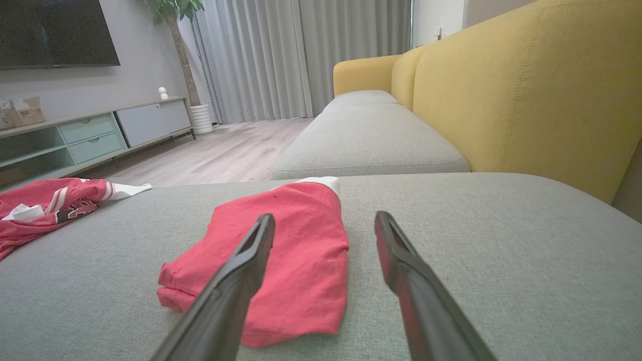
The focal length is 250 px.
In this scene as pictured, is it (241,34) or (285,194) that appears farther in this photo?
(241,34)

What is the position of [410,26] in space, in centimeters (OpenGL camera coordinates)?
(112.3, 219.4, -306.5)

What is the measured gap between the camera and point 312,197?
0.257 meters

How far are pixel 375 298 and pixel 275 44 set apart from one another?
3907 millimetres

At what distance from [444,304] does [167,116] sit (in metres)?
3.132

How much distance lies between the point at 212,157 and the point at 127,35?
1.716m

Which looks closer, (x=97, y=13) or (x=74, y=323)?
(x=74, y=323)

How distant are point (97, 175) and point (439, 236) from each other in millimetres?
2744

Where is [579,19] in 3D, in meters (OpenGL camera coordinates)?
(0.481, 0.338, -0.425)

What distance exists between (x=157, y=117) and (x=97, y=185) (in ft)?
8.022

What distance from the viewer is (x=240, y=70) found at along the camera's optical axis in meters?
3.575

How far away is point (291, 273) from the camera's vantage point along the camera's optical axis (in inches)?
8.43

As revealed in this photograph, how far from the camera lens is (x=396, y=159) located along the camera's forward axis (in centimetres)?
65.0

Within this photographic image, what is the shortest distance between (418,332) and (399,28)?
12.748 feet

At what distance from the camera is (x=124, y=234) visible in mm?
356

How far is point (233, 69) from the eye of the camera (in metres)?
3.586

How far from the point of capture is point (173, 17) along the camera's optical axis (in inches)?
109.48

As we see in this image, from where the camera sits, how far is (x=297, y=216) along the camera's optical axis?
252mm

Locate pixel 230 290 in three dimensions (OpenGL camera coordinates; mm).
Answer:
(-27, -26, -72)

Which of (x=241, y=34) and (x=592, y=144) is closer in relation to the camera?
(x=592, y=144)

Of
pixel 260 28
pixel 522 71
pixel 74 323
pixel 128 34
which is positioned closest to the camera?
pixel 74 323

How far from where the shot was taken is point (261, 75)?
3.559 m

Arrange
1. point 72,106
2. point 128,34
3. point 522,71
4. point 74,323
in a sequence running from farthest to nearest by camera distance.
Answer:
point 128,34 > point 72,106 > point 522,71 > point 74,323
